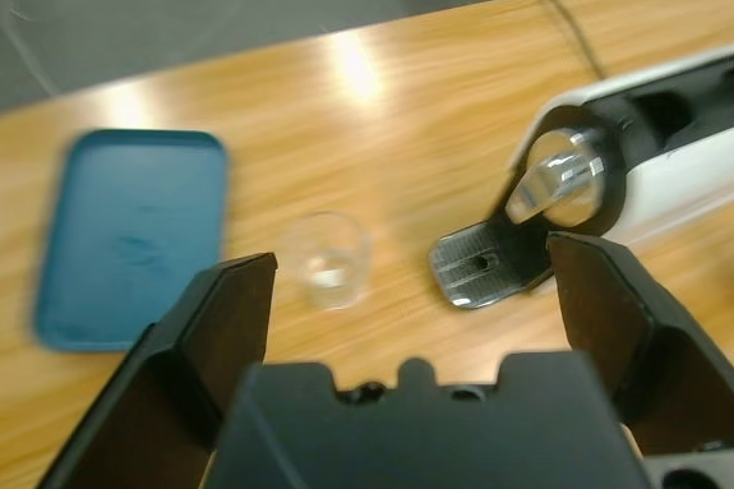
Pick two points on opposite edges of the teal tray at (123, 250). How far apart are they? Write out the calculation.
True size ≈ 17.3 cm
Opposite edges: (46, 236), (224, 247)
Size in the image = √((224 - 46)² + (247 - 236)²) = 178 px
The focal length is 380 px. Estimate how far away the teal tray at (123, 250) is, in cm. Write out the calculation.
Depth = focal length · true size / size in the image = 380 · 17.3 / 178 = 36.9 cm
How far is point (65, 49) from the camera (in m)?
1.29
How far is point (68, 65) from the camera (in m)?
1.27
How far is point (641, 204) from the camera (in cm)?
22.6
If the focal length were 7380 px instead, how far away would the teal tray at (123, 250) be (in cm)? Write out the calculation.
Depth = focal length · true size / size in the image = 7380 · 17.3 / 178 = 717.3 cm
